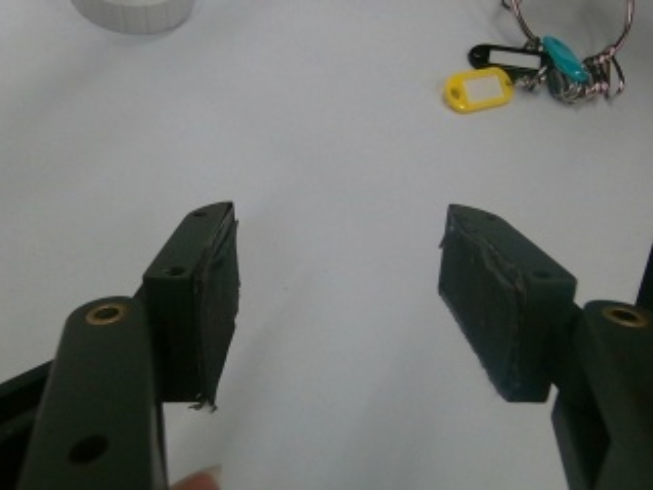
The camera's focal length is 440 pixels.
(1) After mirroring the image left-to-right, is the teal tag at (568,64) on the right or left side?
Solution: left
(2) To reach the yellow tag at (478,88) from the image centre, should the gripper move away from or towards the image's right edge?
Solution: towards
